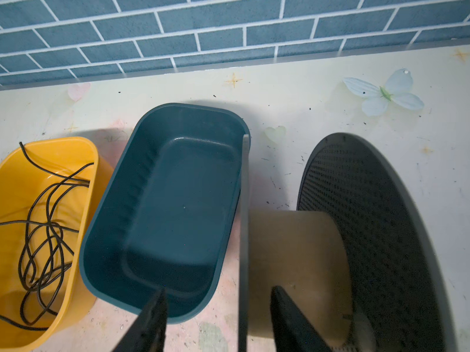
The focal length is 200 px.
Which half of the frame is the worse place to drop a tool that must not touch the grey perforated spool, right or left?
Right
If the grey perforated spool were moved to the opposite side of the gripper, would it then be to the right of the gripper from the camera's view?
No
